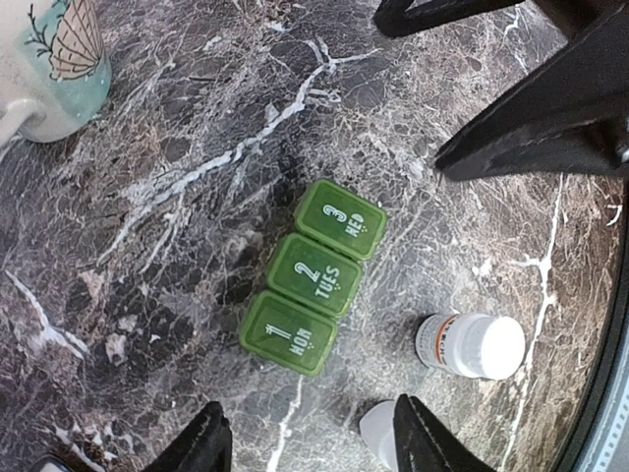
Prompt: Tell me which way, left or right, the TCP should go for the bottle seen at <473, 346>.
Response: Right

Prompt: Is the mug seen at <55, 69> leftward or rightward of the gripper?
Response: Left

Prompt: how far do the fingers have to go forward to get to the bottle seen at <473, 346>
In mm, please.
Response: 39 mm

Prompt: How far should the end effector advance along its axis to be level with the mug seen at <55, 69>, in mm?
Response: 69 mm

